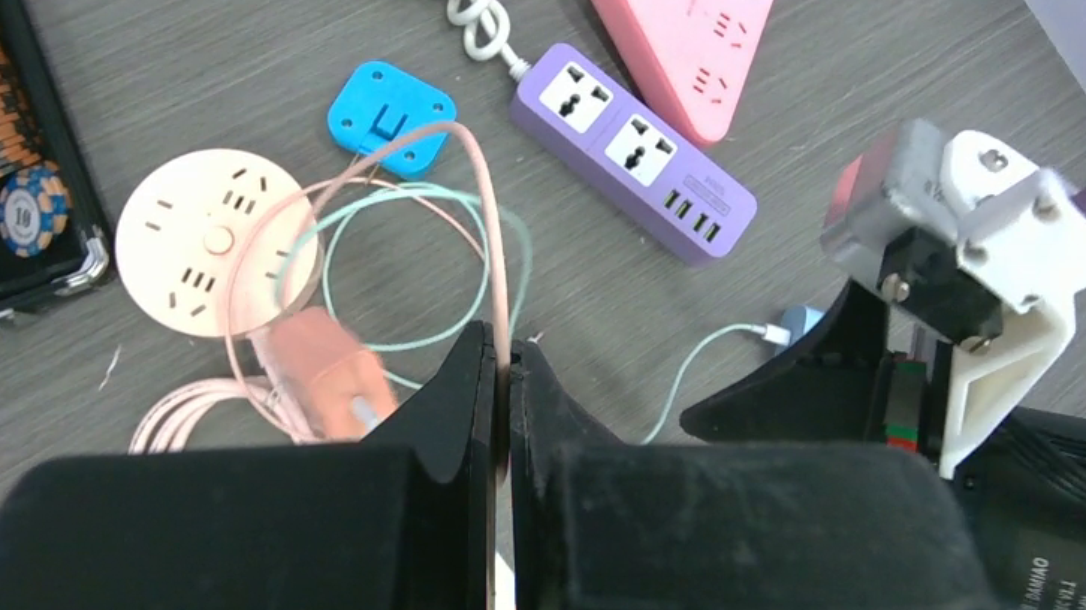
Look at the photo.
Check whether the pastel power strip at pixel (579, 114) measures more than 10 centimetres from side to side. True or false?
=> False
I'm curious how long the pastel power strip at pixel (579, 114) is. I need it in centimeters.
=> Approx. 15.8 centimetres
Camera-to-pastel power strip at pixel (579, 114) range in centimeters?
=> Approx. 38.0 centimetres
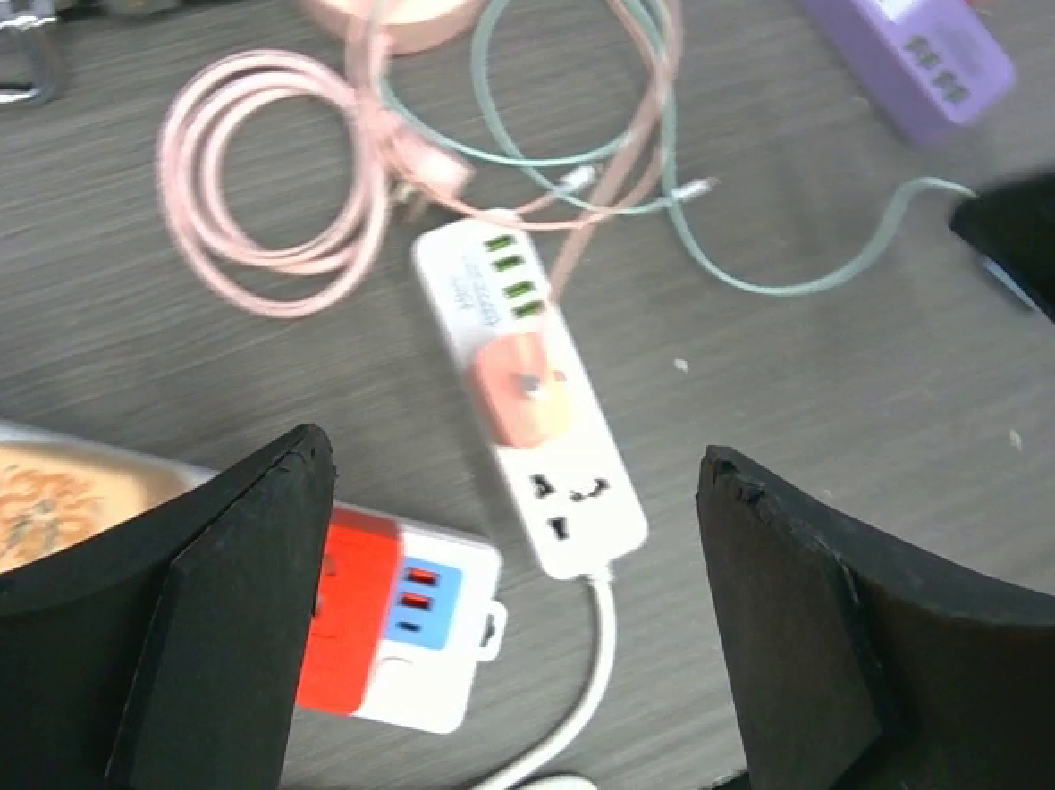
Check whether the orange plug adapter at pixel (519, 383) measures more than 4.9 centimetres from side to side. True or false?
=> False
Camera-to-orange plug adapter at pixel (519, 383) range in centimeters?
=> Approx. 28.5 centimetres
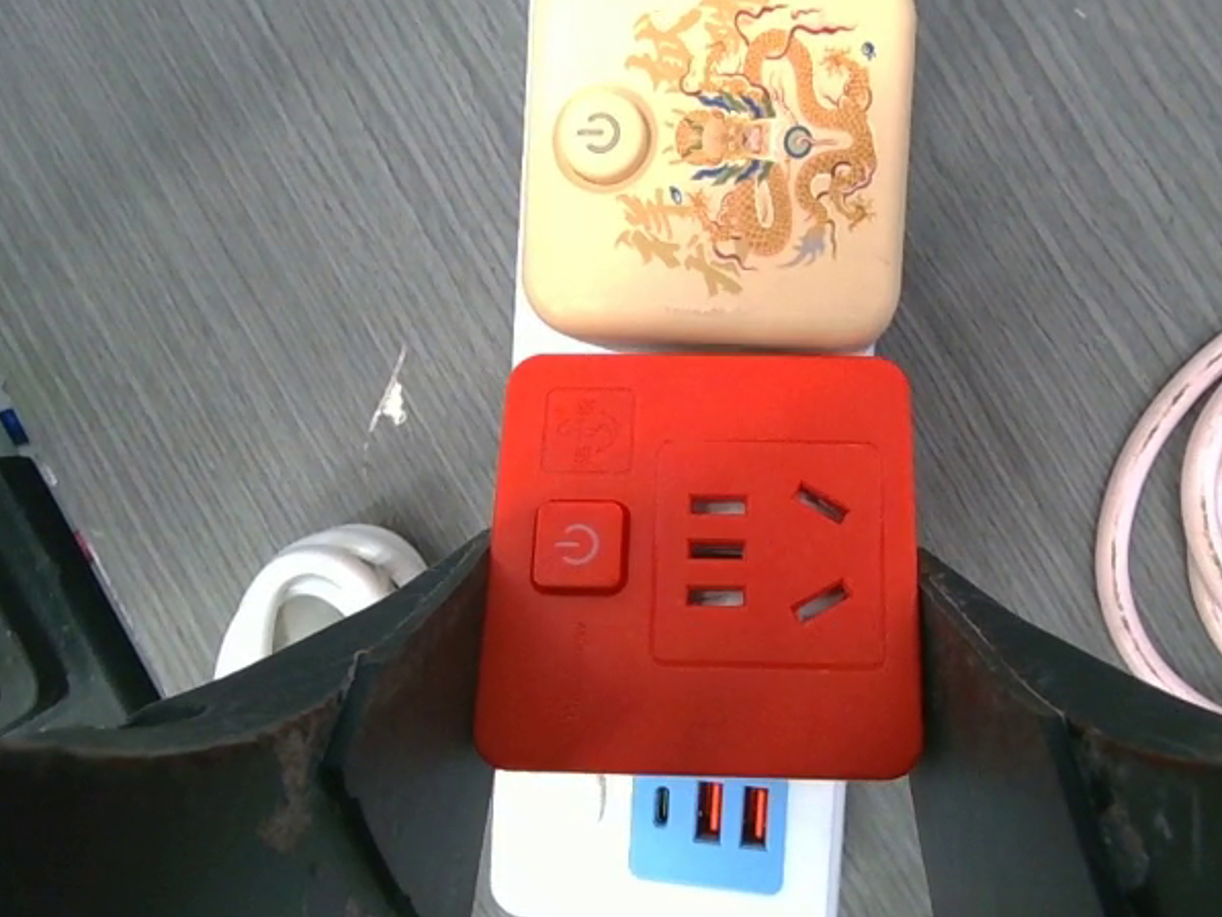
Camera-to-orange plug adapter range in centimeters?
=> Approx. 11.8 centimetres
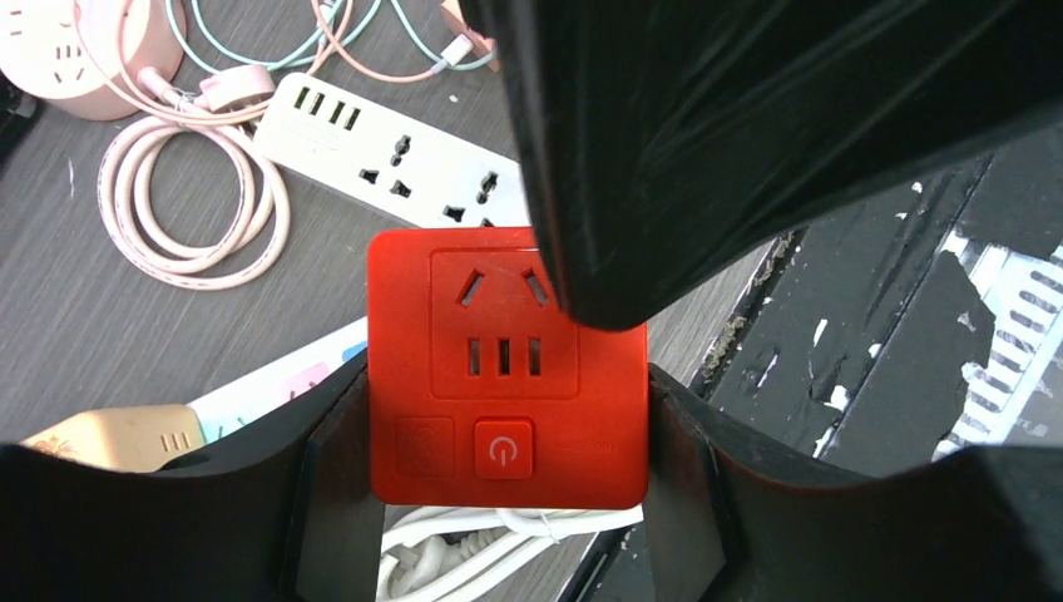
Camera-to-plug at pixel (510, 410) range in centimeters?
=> Approx. 11.2 centimetres
